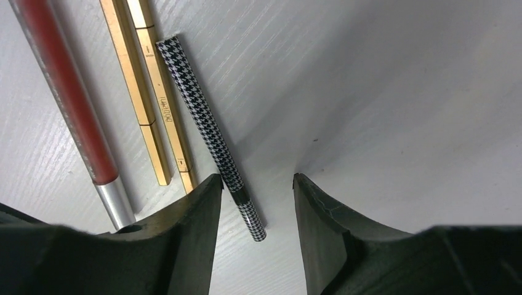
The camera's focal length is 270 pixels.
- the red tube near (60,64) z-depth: 11.2 cm
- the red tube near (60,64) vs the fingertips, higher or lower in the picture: higher
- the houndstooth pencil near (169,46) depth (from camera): 11.1 cm
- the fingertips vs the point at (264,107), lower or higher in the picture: lower
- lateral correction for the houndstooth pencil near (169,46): 3.6 cm to the left
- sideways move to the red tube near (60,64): 8.3 cm to the left
